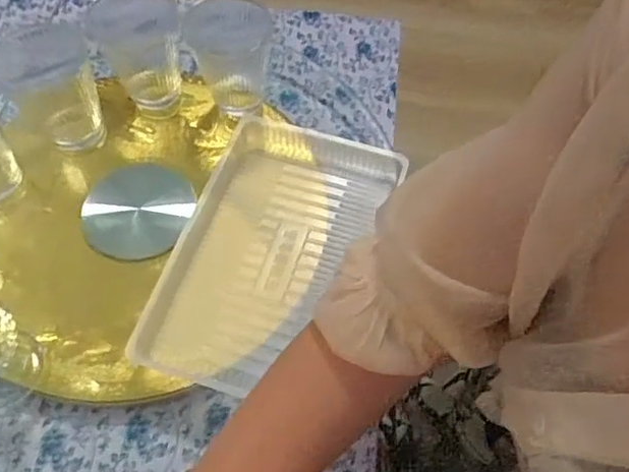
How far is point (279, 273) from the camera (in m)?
0.46
